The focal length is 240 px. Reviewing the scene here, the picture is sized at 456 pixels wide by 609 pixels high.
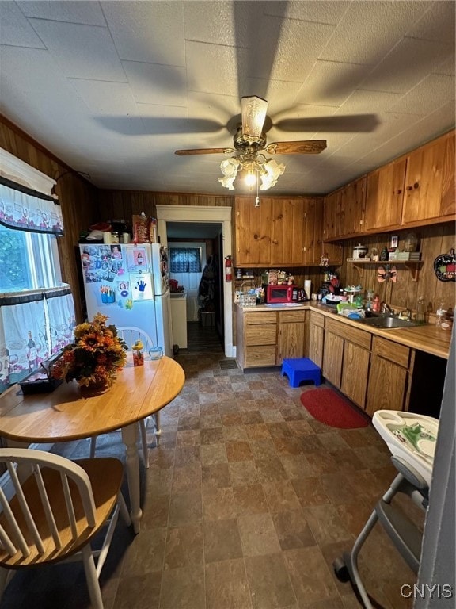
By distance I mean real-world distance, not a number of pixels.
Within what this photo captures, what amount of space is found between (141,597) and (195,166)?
9.63ft

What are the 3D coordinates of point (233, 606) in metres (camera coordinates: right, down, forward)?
(0.03, 1.30, 1.03)

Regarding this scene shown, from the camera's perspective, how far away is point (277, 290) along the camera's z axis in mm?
3330

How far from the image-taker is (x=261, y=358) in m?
3.08

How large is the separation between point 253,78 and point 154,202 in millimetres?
2272

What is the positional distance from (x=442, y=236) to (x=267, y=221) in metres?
1.82

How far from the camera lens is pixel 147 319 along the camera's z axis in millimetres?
2668

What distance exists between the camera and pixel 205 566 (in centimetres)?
117

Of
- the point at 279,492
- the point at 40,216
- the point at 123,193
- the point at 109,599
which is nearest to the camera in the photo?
the point at 109,599

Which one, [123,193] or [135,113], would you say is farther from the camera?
[123,193]

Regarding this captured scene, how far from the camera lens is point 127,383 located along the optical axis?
142 cm

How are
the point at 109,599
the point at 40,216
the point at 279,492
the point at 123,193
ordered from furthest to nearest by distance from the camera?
the point at 123,193
the point at 40,216
the point at 279,492
the point at 109,599

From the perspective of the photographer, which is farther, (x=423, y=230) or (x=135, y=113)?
(x=423, y=230)

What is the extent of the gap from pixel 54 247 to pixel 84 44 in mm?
1549

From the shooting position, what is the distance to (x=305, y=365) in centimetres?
290

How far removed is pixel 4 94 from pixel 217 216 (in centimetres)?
227

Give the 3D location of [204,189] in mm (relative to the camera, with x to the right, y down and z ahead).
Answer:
(-302, -1480, 3084)

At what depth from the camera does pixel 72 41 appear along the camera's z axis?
3.41ft

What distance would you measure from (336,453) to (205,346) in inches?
106

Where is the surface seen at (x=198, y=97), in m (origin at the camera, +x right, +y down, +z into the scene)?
(-0.17, -1.19, 1.38)

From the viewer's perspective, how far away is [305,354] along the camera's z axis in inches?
125

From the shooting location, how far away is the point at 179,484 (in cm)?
161

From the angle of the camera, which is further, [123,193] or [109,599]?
[123,193]
